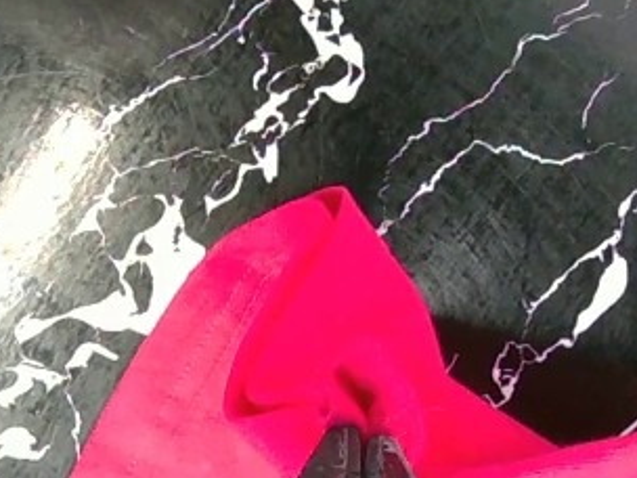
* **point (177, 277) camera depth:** 23.0 centimeters
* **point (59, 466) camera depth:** 23.4 centimeters
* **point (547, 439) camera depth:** 24.4 centimeters
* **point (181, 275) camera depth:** 23.0 centimeters
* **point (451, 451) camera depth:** 22.2 centimeters
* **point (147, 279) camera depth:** 23.0 centimeters
